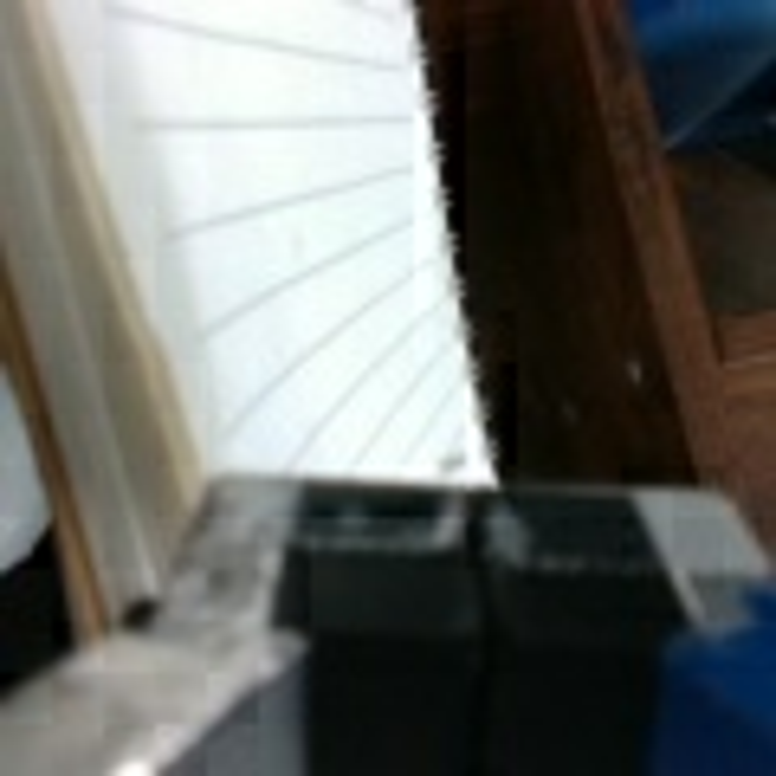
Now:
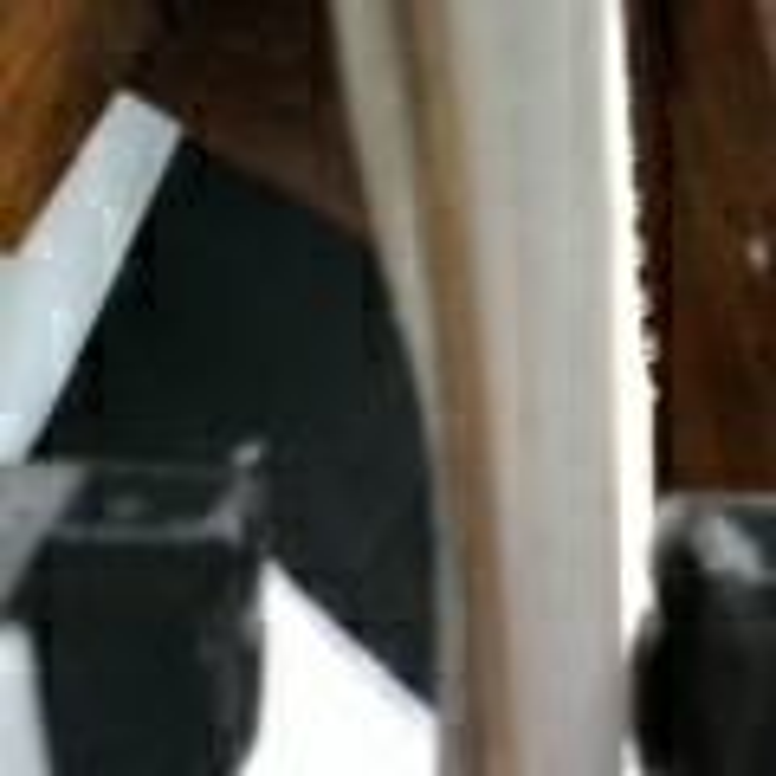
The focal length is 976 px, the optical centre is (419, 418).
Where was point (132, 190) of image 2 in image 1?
hidden
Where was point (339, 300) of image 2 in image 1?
hidden
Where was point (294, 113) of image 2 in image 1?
hidden
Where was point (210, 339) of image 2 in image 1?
hidden
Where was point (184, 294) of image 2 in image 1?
hidden
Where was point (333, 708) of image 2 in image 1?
out of view
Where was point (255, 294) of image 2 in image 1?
hidden
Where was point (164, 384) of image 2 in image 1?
hidden
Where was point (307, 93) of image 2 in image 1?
hidden
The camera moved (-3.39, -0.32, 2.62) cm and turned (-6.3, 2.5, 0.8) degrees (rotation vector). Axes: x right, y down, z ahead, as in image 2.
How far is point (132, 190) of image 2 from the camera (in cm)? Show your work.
Match in image 1: hidden, so can't triangulate
Estimated depth ≈ 48.9 cm
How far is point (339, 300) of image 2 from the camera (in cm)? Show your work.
Match in image 1: hidden, so can't triangulate
Estimated depth ≈ 63.9 cm
